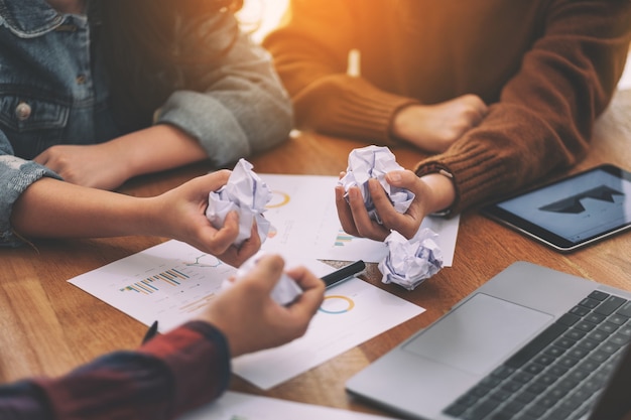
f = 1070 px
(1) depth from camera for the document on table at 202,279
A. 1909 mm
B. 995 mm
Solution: B.
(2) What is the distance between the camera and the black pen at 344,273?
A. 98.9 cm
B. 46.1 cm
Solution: A.
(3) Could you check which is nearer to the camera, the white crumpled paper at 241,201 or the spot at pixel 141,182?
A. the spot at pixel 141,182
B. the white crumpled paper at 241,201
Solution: B.
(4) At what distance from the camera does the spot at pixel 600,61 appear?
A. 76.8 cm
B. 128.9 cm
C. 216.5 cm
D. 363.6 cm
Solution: B.
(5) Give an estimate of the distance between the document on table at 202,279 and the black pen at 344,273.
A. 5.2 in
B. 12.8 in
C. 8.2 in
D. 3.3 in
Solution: A.
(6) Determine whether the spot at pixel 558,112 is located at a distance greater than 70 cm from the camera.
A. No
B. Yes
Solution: B.
